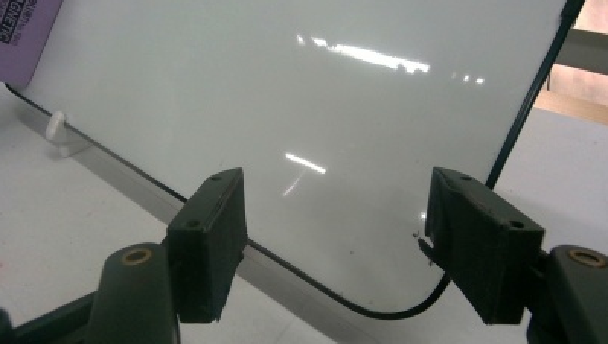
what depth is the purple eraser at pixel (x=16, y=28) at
The purple eraser at pixel (x=16, y=28) sits about 10 in away.
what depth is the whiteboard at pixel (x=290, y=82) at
The whiteboard at pixel (x=290, y=82) sits about 7 in away.
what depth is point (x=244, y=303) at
Point (x=244, y=303) sits about 7 in away.
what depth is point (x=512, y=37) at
Point (x=512, y=37) sits about 5 in away.
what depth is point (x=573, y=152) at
Point (x=573, y=152) sits about 11 in away.
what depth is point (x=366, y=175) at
Point (x=366, y=175) sits about 6 in away.
